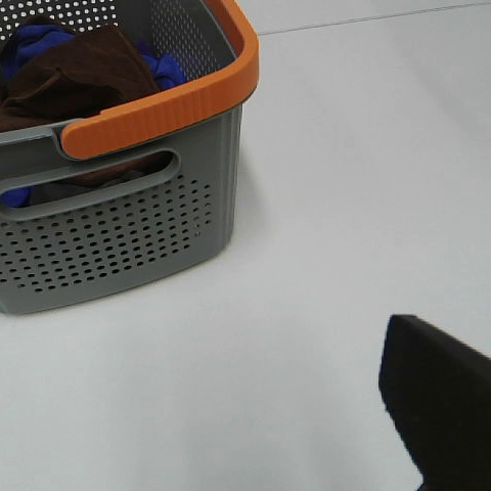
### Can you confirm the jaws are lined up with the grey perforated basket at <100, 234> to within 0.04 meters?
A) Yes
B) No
B

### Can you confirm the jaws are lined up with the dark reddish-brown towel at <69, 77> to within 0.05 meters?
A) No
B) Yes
A

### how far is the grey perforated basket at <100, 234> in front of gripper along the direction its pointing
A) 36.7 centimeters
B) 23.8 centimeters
B

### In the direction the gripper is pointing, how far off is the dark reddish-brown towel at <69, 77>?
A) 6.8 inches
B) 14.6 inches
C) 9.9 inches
B

